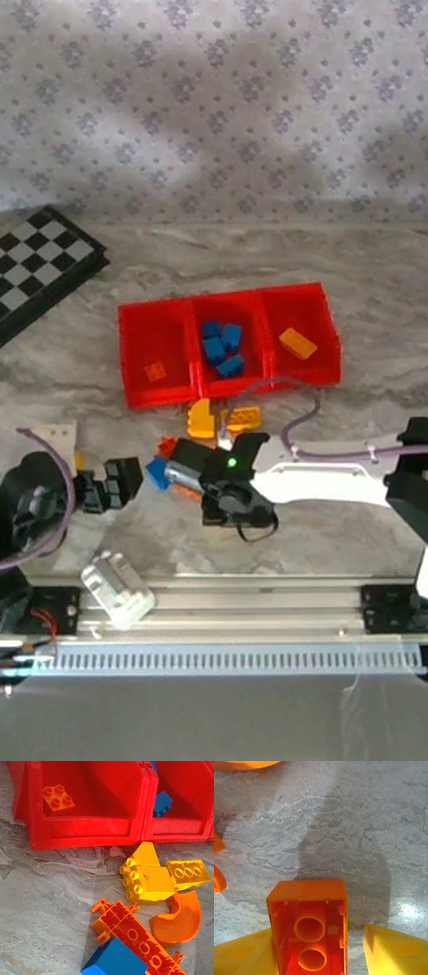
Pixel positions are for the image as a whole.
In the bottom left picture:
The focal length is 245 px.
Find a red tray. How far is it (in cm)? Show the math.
Position in the image: (83, 831)
Edge pixels: (14, 801), (146, 801)
Apparent span = 146 - 14 = 132 px
Physical span: about 12.8 cm
Distance = focal length * physical span / apparent span = 245 * 12.8 / 132 = 23.8 cm
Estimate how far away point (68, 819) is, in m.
0.215
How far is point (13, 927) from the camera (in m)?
0.203
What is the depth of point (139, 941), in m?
0.231
